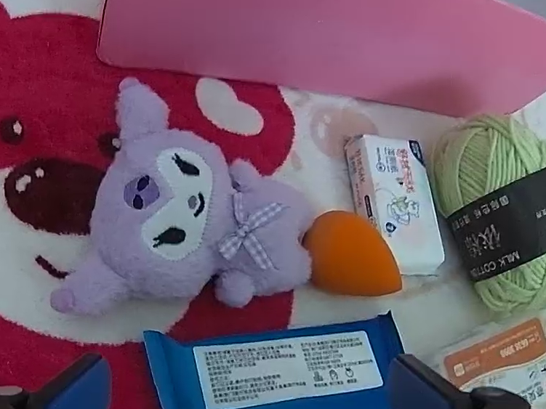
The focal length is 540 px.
Would the blue wipes pack have a smaller row number than the purple plush in an image array where row 0 is the top?
no
Would a right-to-left scan of this photo reach the purple plush before the blue wipes pack?
no
To spot the small white box seen at (x=387, y=169) near the end of an edge-to-edge sweep of the photo, should the sweep begin at the right or left edge?
left
Moving rightward in the image from the orange sponge, is the gripper heading away from or toward the purple plush?
away from
